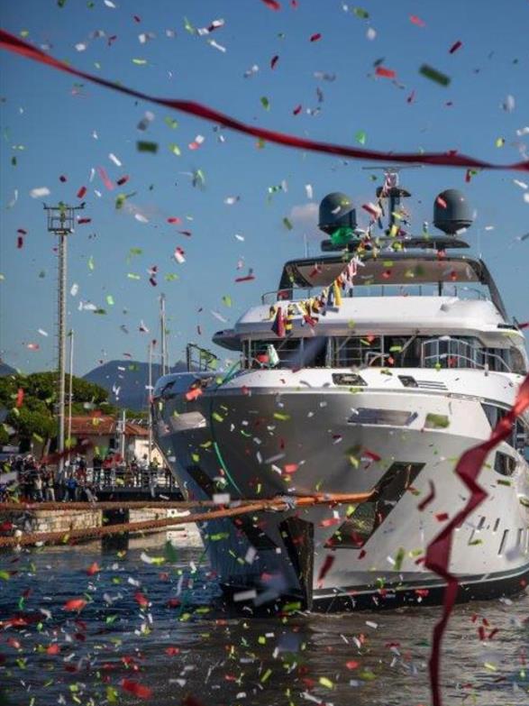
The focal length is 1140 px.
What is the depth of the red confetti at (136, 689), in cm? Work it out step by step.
Edges: (121, 682), (151, 695)
True size ≈ 38.5 cm
Size in pixels = √((151 - 121)² + (695 - 682)²) = 33 px
Depth = focal length × true size / size in pixels = 1140 × 38.5 / 33 = 1330.0 cm
